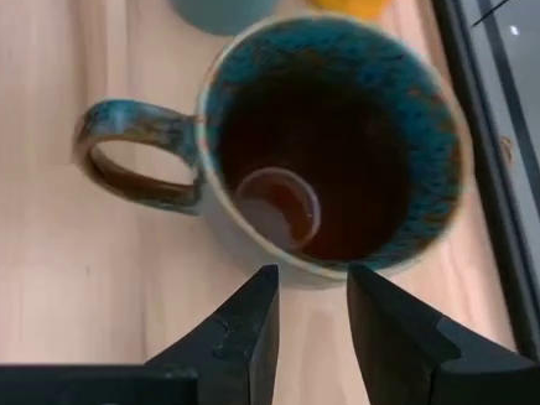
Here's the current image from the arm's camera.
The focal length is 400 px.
Prompt: Is the blue mug located at (221,9) right of the gripper or left of it?
Response: left

Prompt: How far ahead along the tool axis is the blue mug located at (221,9) from the TCP?
Response: approx. 18.2 cm

Prompt: In the camera on the hand, the blue mug located at (221,9) is how much up or down from the gripper center line?
Response: up 8.5 cm

